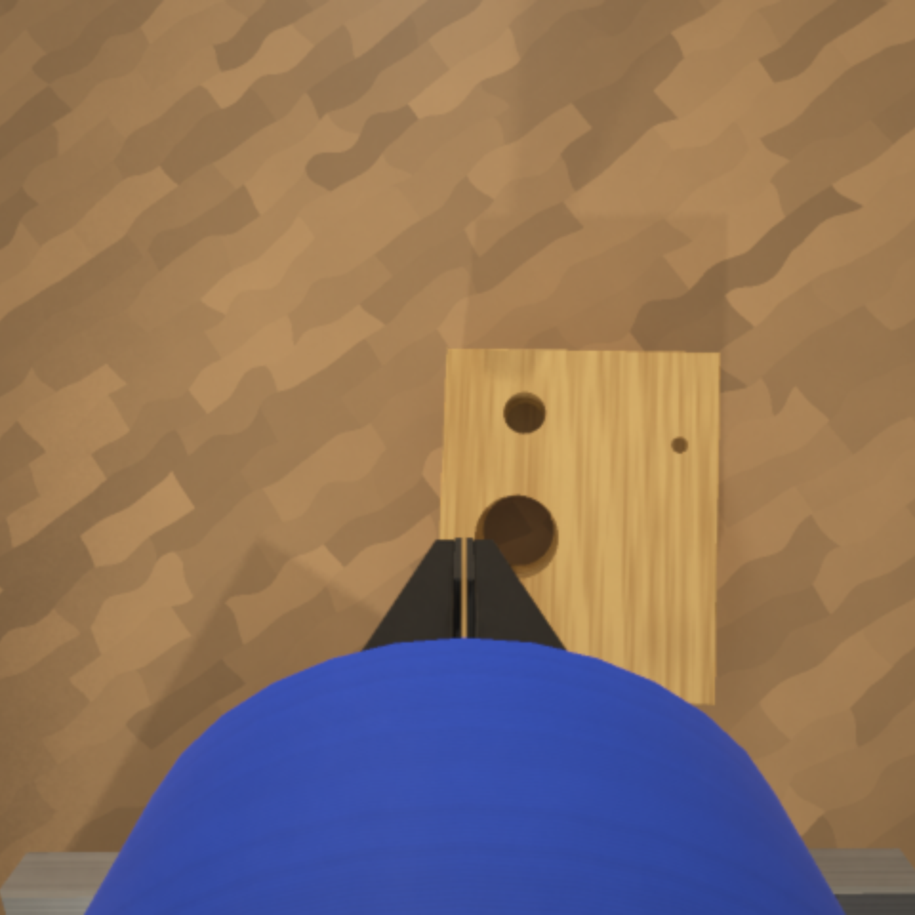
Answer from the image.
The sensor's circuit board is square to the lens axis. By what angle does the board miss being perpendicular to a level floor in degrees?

83

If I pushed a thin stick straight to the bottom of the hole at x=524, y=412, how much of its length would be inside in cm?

3

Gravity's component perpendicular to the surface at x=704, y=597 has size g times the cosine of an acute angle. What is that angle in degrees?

1

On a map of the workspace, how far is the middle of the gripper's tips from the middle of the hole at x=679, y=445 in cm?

7

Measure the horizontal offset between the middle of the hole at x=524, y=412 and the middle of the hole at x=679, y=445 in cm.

5

